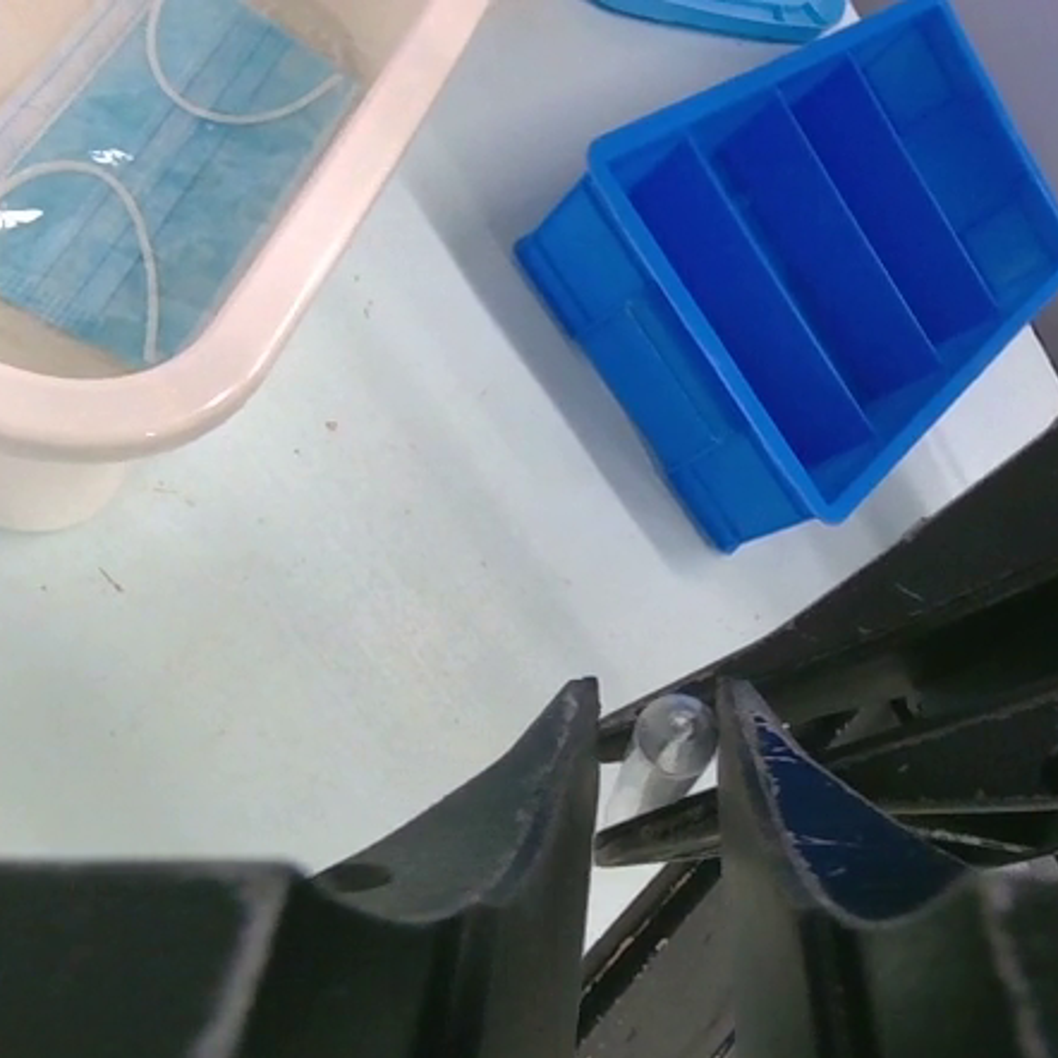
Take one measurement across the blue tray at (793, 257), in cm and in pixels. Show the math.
Actual size: about 19.6 cm
Opposite edges: (711, 91), (908, 447)
Apparent size = sqrt((908 - 711)^2 + (447 - 91)^2) = 407 px
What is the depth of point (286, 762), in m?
0.353
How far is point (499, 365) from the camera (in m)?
0.442
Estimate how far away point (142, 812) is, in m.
0.323
